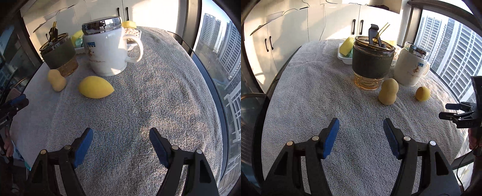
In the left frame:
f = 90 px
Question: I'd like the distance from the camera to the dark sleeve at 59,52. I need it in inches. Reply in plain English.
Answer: The camera is separated from the dark sleeve at 59,52 by 5.8in.

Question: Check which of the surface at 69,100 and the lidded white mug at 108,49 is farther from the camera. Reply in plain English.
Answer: Of the surface at 69,100 and the lidded white mug at 108,49, the one farther from the camera is the surface at 69,100.

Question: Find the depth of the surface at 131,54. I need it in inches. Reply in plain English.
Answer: The distance from the camera to the surface at 131,54 is 9.2in.

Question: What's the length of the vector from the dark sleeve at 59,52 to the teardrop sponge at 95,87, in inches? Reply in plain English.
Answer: The distance separating the dark sleeve at 59,52 and the teardrop sponge at 95,87 is roughly 5.3in.

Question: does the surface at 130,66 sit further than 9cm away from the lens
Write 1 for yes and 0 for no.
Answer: 1

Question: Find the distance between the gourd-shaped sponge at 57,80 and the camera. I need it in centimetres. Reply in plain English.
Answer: From where the picture was taken, the gourd-shaped sponge at 57,80 is about 16.6cm away.

